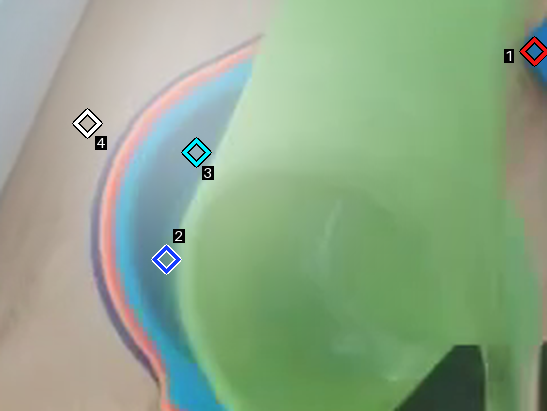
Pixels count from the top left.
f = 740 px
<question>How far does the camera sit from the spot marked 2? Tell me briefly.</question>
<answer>I'd say 167 mm.</answer>
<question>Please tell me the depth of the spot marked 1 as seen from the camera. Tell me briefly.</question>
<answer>Estimated at 215 mm.</answer>
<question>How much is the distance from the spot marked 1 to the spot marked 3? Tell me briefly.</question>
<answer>Estimated: 111 mm.</answer>
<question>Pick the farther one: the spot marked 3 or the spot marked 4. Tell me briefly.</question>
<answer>I think the spot marked 4.</answer>
